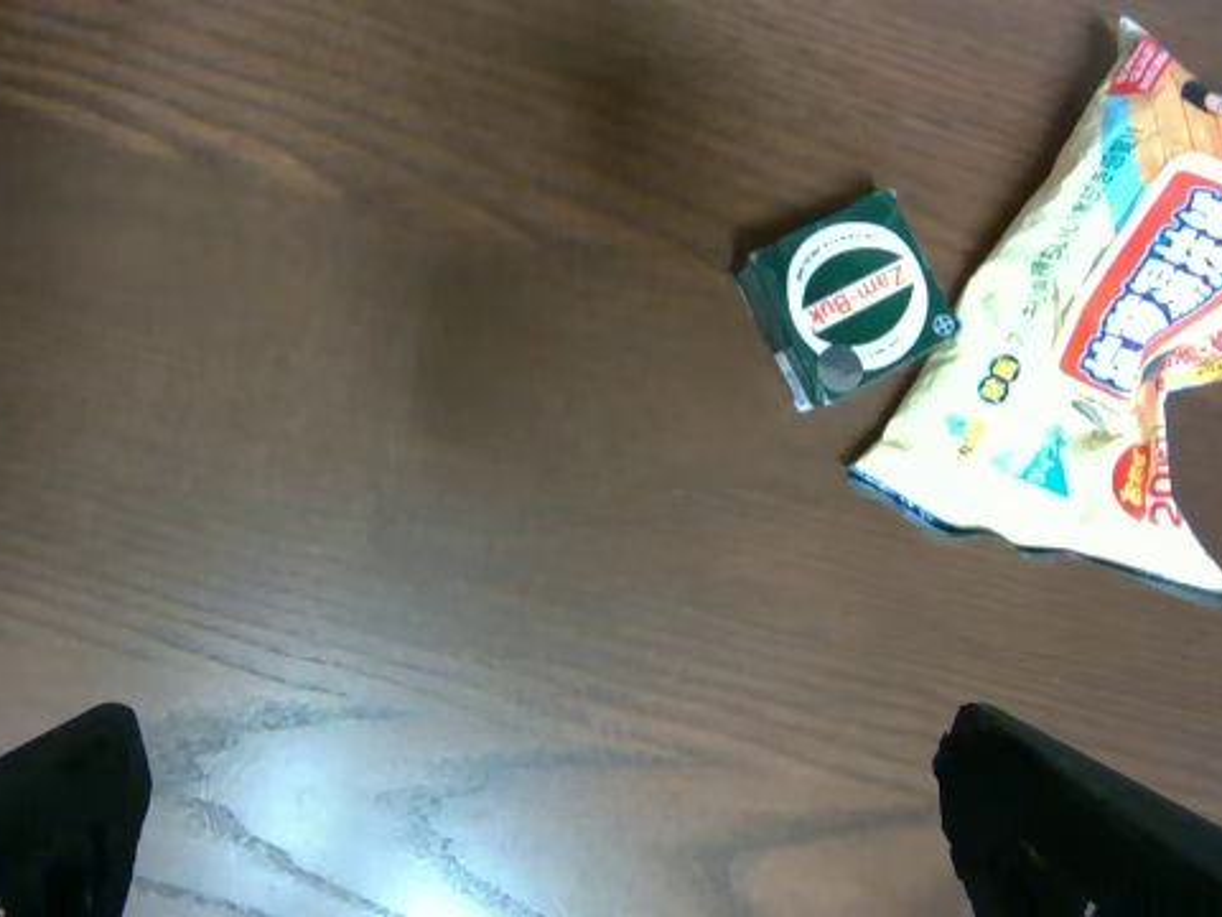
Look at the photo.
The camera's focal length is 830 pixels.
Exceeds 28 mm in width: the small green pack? Yes
